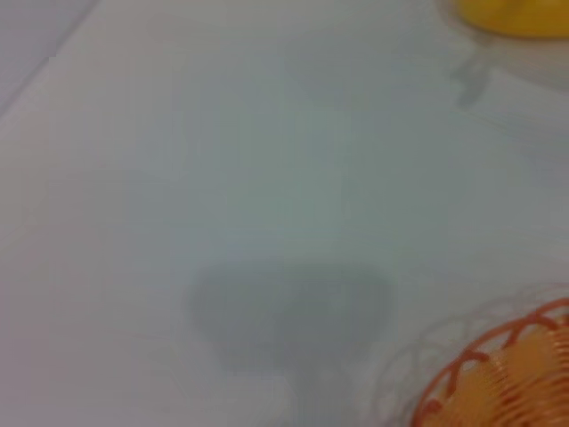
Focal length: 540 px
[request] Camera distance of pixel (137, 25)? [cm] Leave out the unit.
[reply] 45.3
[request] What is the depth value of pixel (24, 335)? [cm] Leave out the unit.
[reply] 30.3
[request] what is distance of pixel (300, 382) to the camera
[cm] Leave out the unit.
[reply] 27.2
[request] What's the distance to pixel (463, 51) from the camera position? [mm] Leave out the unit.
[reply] 395
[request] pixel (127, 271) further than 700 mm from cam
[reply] No.
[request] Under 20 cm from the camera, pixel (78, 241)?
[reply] No.
